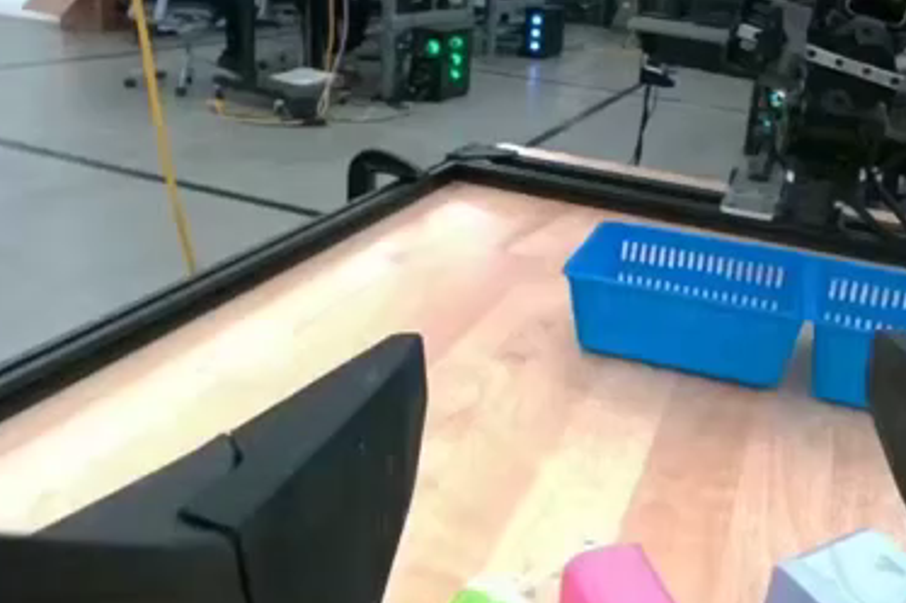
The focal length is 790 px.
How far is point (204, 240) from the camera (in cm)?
266.1
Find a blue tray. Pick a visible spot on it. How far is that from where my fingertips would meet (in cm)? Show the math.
Where the fingertips would meet: at (643, 358), depth ≈ 11.0 cm
Blue tray: at (686, 299), depth ≈ 46.3 cm
Forward = object depth - fingertip depth = 46.3 - 11.0 = 35.3 cm
Right of the fingertips ≈ 5.8 cm
Down from the fingertips ≈ 2.7 cm
Distance = √(forward² + right² + down²) = √(35.3² + 5.8² + 2.7²) = 35.9 cm
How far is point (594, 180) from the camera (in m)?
0.833
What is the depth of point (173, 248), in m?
2.564
